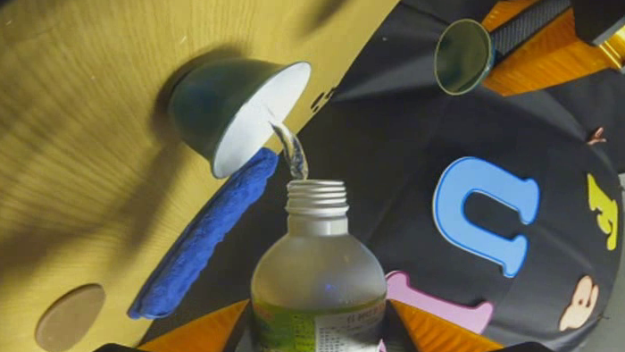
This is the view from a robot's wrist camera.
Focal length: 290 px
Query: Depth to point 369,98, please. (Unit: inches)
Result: 23.0 inches
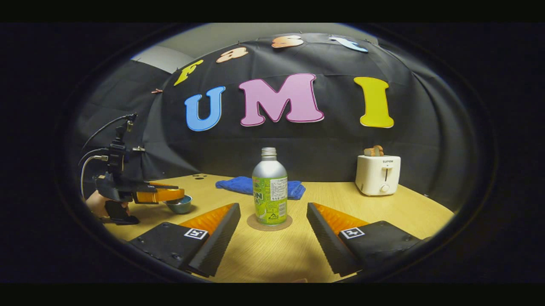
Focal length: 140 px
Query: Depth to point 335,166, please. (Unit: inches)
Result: 22.2 inches
